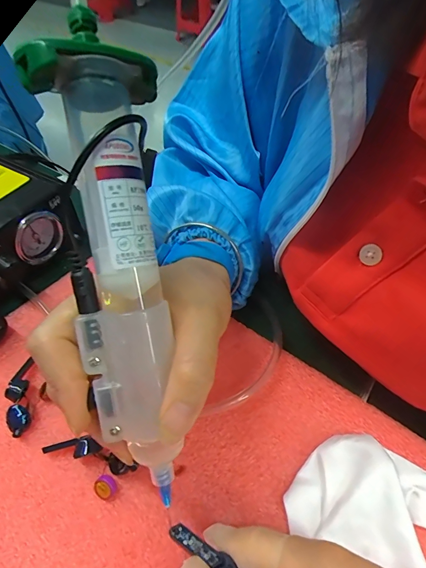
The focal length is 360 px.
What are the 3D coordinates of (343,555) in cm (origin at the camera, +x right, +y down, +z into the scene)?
(5.1, 10.6, 14.1)

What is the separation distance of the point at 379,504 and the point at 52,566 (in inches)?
6.52

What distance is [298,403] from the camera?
0.755 ft

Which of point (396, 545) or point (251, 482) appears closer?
point (396, 545)

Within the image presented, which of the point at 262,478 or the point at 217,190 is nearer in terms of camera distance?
the point at 262,478

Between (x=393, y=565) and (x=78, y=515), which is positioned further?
(x=78, y=515)

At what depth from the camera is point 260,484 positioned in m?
0.202

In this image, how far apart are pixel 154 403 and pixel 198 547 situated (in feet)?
0.232

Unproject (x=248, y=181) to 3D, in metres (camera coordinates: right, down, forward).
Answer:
(0.028, -0.081, 0.289)

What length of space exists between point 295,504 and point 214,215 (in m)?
0.184

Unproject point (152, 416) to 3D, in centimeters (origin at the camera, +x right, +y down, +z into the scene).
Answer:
(-2.5, 5.4, 14.7)

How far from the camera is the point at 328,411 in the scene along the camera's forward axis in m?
0.226

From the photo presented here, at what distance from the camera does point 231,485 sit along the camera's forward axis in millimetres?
202

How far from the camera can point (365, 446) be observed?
19.5 centimetres

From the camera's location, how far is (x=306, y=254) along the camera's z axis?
8.95 inches

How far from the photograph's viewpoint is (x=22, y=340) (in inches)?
10.34

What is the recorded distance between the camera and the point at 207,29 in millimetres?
295

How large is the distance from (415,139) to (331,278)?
0.082 m

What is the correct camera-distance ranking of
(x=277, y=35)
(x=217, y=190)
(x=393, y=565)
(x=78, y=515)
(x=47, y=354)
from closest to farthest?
(x=47, y=354) < (x=393, y=565) < (x=78, y=515) < (x=277, y=35) < (x=217, y=190)

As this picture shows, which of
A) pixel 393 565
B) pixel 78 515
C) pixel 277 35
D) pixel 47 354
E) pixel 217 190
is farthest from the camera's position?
pixel 217 190

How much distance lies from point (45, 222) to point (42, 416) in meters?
0.150

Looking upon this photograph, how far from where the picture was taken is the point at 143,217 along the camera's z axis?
14.6 cm

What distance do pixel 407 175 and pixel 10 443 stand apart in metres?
0.268
